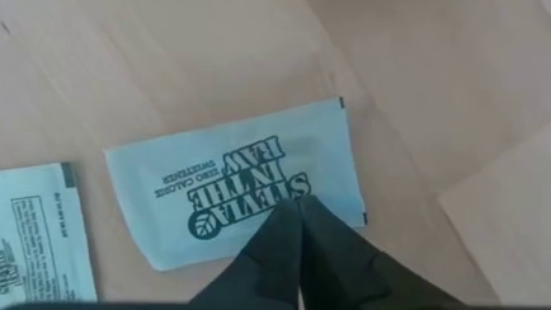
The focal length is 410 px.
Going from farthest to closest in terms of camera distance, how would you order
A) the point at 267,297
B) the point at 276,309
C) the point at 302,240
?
the point at 302,240
the point at 267,297
the point at 276,309

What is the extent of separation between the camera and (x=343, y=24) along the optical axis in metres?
0.098

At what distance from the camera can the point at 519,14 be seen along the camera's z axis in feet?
0.324

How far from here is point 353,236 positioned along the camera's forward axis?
8.1cm

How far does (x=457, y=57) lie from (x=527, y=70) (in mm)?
17

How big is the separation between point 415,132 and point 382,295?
0.171 feet

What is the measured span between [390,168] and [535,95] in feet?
0.125

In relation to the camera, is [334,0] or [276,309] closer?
[276,309]

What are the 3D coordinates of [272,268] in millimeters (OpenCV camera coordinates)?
(-1, 18, 67)

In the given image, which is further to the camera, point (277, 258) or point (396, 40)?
point (396, 40)

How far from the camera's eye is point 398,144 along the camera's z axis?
0.335ft

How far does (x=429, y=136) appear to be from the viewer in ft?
0.335

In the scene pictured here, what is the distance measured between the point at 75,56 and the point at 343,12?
65 mm

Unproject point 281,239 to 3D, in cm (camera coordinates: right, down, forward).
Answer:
(0.1, 1.6, 7.9)

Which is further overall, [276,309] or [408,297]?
[408,297]

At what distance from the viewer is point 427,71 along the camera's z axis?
3.93 inches

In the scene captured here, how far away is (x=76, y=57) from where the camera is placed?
0.319 ft

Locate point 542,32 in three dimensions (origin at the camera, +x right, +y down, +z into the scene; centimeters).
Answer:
(6.2, -2.9, 9.9)

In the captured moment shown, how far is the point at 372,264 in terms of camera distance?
0.070 m

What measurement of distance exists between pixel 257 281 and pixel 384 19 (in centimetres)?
6.8

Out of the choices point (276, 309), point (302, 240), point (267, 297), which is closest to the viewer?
point (276, 309)

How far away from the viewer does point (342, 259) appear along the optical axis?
73 millimetres

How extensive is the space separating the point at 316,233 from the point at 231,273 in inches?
0.99
